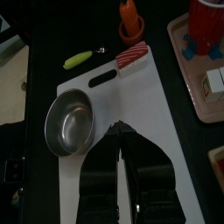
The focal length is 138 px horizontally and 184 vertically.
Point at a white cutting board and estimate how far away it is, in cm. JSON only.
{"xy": [153, 115], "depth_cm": 30.2}
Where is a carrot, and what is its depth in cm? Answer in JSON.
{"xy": [129, 17], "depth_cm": 31.3}
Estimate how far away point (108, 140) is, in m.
0.10
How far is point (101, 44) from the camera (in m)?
0.40
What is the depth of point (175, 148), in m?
0.27
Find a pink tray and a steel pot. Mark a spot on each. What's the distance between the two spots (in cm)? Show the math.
Pink tray: at (194, 84), depth ≈ 29.6 cm
Steel pot: at (70, 123), depth ≈ 34.5 cm
Difference in the image plane ≈ 29.2 cm
Depth difference = 34.5 − 29.6 = 4.9 cm
Total distance = √(difference in the image plane² + depth difference²) = √(29.2² + 4.9²) = 29.6 cm
